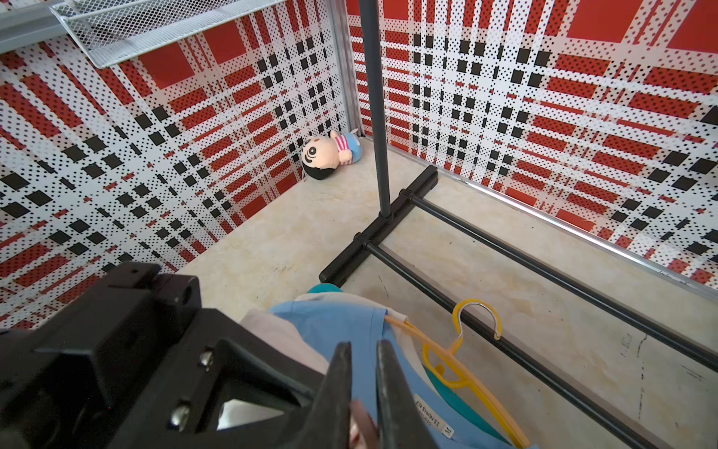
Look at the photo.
### camera to the spot at pixel (352, 402) longer than camera to the spot at pixel (573, 427)?
Options: No | Yes
No

### Which one is closer up, the spot at pixel (124, 358) or the spot at pixel (164, 166)?
Options: the spot at pixel (164, 166) | the spot at pixel (124, 358)
the spot at pixel (124, 358)

### I'd like the distance from the camera to the spot at pixel (180, 220).
Options: 1.105 m | 2.088 m | 0.585 m | 0.310 m
0.585 m

### camera to the spot at pixel (119, 402) distance pls
Options: 0.085 m | 0.141 m
0.085 m

### 1.1 m: is the spot at pixel (485, 104) farther than that from the camera?
Options: Yes | No
No

